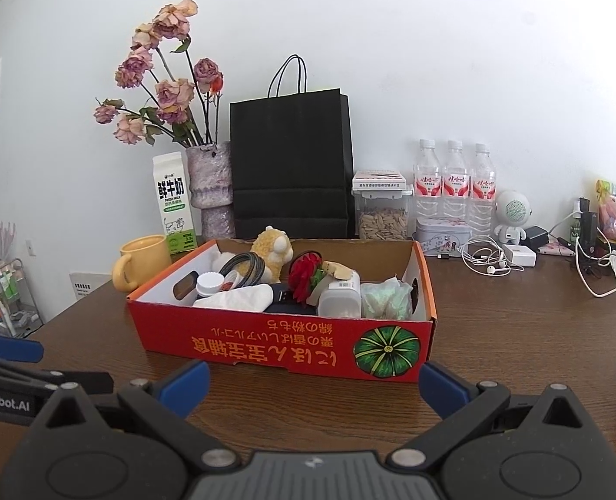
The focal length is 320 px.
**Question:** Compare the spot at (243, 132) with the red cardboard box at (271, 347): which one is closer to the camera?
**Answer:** red cardboard box at (271, 347)

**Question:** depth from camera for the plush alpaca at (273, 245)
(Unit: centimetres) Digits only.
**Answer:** 45.7

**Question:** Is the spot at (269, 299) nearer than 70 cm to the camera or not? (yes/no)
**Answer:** yes

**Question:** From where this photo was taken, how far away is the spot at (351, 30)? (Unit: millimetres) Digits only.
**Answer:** 618

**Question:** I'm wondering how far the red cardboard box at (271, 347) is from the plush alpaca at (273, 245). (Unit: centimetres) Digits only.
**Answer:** 19.0

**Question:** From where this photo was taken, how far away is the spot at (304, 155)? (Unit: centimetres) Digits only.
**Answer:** 63.6

